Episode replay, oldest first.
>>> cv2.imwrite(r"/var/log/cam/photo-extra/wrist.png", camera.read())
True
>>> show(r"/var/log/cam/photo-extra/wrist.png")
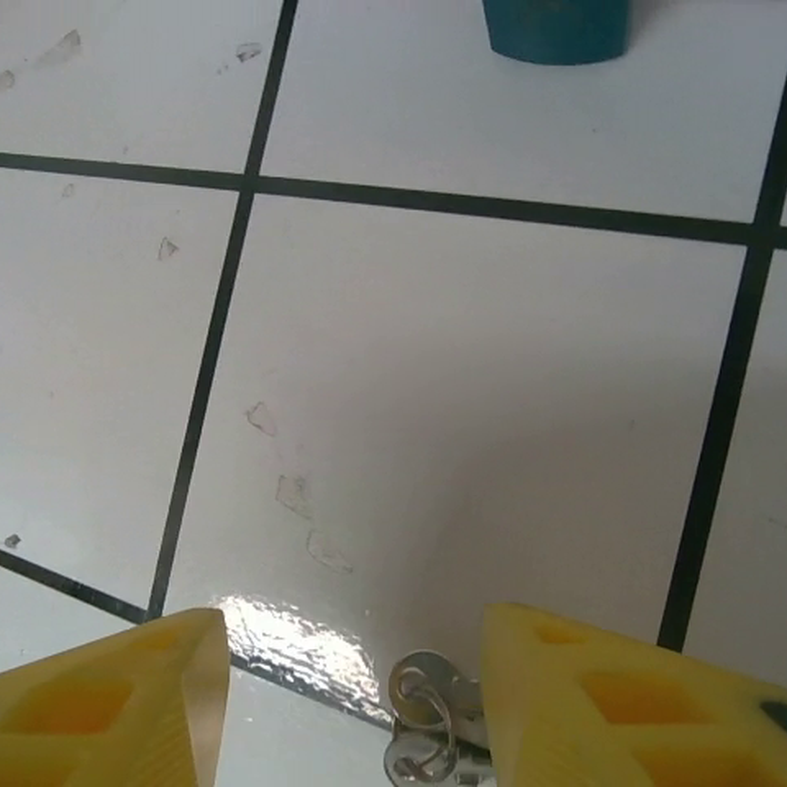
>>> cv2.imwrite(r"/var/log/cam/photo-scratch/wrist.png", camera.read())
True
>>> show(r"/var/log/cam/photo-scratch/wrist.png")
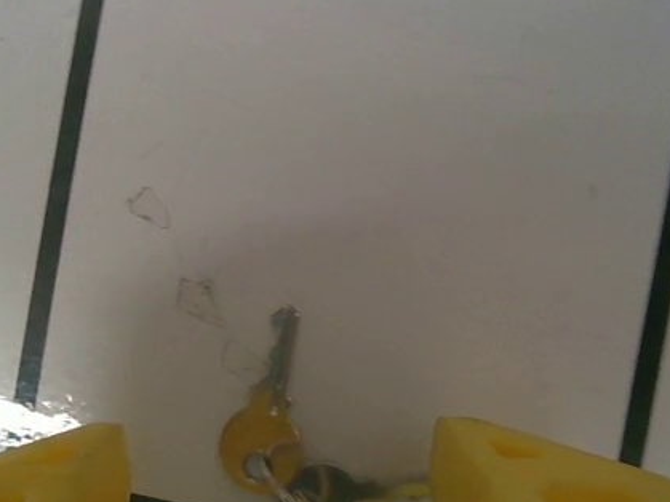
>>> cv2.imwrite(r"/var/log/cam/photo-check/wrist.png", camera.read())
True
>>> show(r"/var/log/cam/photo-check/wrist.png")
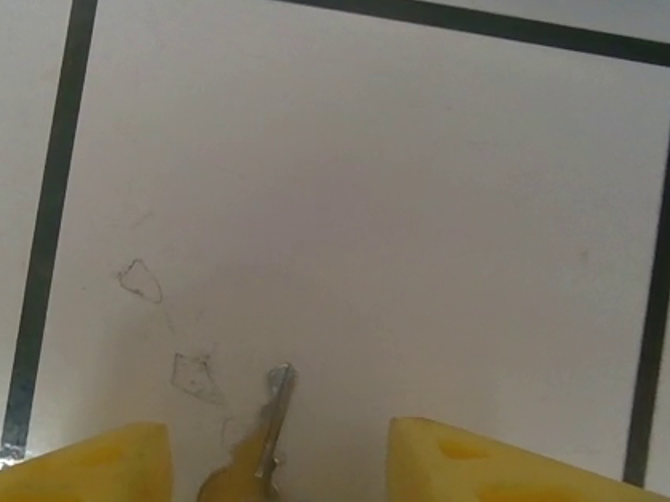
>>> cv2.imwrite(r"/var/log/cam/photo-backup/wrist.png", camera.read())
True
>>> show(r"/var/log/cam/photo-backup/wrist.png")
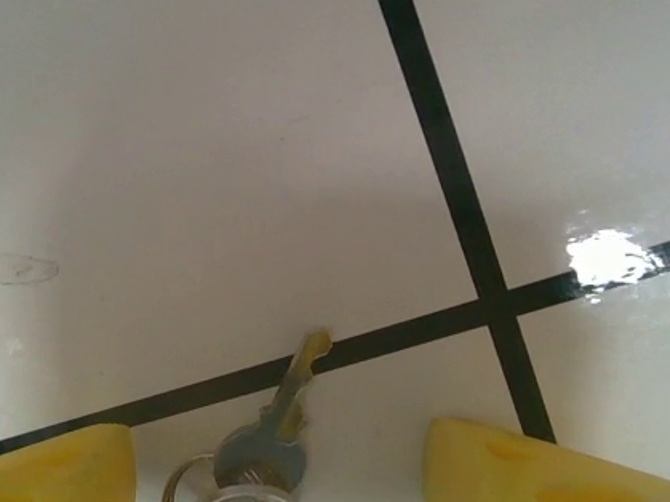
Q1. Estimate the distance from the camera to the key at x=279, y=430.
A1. 3.7 inches

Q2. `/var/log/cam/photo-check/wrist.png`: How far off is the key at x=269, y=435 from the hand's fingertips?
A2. 0.3 inches

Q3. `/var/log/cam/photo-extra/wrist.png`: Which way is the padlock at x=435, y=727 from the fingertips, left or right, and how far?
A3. Right 0.6 inches

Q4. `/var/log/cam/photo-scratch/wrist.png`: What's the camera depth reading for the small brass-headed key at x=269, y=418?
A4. 4.1 inches

